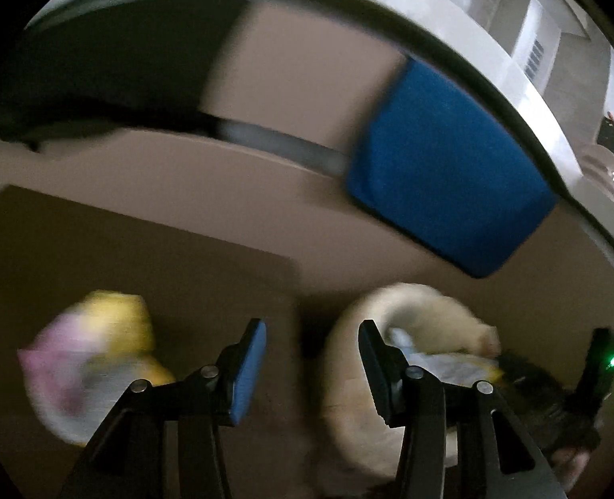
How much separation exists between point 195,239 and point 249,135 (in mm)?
138

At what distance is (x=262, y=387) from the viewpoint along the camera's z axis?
177mm

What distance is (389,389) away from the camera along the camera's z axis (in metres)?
0.068

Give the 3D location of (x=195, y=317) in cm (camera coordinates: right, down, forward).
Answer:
(-10.2, 6.1, 20.3)

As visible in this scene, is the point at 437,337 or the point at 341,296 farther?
the point at 341,296

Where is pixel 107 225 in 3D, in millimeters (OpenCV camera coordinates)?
(-247, -32, 230)

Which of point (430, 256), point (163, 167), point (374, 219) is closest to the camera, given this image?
point (163, 167)

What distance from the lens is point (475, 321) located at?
28.7 cm

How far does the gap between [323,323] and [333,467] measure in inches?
10.79

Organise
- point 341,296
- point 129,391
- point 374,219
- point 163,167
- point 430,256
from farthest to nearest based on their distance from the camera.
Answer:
point 341,296, point 430,256, point 374,219, point 163,167, point 129,391

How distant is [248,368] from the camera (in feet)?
0.271

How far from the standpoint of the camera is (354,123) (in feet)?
0.698

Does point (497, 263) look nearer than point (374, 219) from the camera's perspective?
No

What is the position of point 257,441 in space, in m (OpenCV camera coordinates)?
(-0.037, 0.141, 0.139)

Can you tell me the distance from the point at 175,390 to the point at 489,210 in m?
0.377

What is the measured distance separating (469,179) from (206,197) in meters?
0.309

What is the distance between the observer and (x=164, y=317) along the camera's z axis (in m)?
0.189

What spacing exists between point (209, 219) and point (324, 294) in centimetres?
19.6

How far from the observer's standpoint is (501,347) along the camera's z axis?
0.343m

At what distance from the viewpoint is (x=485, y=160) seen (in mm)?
225

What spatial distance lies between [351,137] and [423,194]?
10.6cm

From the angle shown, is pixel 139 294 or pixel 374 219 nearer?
pixel 139 294

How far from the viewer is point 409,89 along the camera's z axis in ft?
0.591
